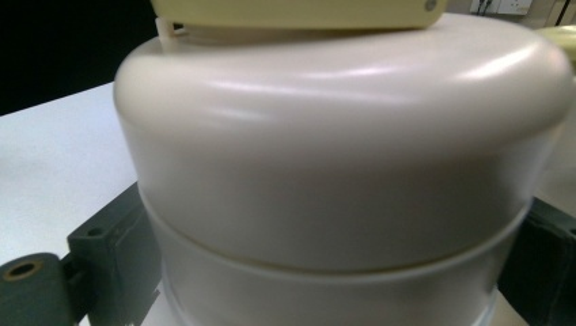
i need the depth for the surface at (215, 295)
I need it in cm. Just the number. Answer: 6.2
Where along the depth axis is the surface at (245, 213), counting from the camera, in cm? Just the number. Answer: 5.0
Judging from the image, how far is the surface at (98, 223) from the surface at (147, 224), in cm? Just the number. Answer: 1.1
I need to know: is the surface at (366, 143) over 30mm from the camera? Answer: yes
